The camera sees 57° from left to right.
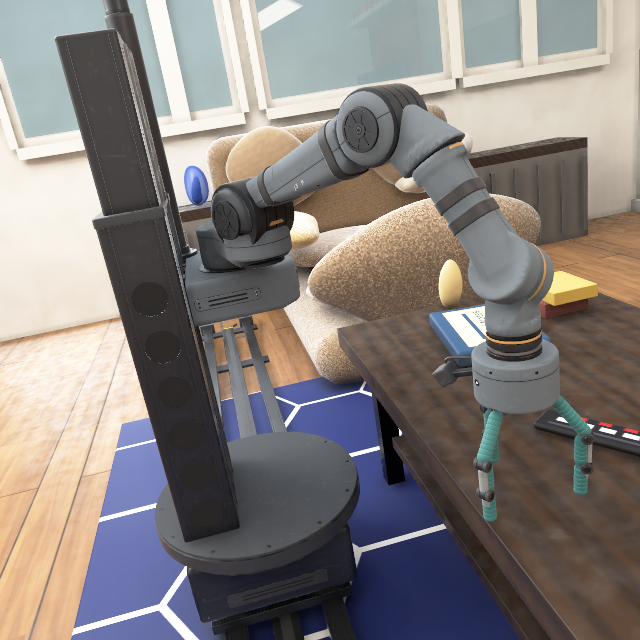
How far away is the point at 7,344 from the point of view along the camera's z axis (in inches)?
134.34

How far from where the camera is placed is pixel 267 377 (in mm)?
2292

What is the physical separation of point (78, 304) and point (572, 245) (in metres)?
3.002

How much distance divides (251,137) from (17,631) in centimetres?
231.0

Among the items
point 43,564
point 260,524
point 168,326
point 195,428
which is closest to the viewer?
point 168,326

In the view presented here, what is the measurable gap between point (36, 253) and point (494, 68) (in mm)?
2981

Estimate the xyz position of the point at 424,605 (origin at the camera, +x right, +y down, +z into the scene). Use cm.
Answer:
(21.0, 57.4, 117.3)

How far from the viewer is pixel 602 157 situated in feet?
12.973

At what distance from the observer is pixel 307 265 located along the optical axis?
9.560 ft

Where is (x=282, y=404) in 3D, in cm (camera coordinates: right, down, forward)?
(-13.5, 30.5, 210.5)

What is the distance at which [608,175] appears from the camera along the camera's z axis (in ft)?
13.133

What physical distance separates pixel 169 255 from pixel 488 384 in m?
0.542

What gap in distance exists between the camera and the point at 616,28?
3712 millimetres

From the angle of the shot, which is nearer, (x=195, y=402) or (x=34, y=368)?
(x=195, y=402)

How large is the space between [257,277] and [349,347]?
437 millimetres

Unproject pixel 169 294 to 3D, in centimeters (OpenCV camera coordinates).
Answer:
(-24.8, -4.2, 96.0)

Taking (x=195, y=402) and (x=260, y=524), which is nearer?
(x=195, y=402)

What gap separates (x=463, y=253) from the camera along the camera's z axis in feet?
6.560

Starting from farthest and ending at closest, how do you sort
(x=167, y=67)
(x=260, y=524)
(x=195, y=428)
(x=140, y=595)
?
(x=167, y=67) → (x=140, y=595) → (x=260, y=524) → (x=195, y=428)

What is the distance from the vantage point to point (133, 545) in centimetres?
149.0

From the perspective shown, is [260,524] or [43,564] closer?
[260,524]

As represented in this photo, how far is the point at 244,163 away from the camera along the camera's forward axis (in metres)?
2.948

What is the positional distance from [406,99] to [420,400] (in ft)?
1.864
